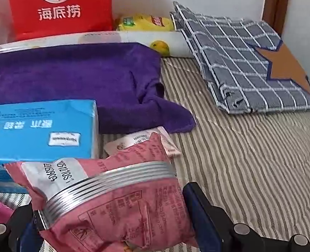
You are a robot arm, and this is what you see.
<question>Between the puffy pink snack bag at (113, 202) and the spot at pixel (266, 86), which is nearer the lens?</question>
<answer>The puffy pink snack bag at (113, 202)</answer>
<question>Distance of the spot at pixel (76, 12) from the lens (mm)?</question>
<answer>397 millimetres</answer>
<question>How far does the spot at pixel (270, 197) lie from the point of view of this shot (mm)?</question>
<answer>217 millimetres</answer>
<question>Identify the one closer to the camera: the spot at pixel (112, 226) or the spot at pixel (215, 37).</question>
<answer>The spot at pixel (112, 226)</answer>
<question>dist the spot at pixel (215, 37) to the puffy pink snack bag at (113, 202) (mm)?</question>
<answer>441 millimetres</answer>
<question>Give me the range from the camera to the spot at pixel (152, 208). Measure in mm.</question>
<answer>88 millimetres</answer>
<question>Compute the depth of the spot at pixel (220, 119) in camera coordinates. Measure in mm.</question>
<answer>309 millimetres</answer>
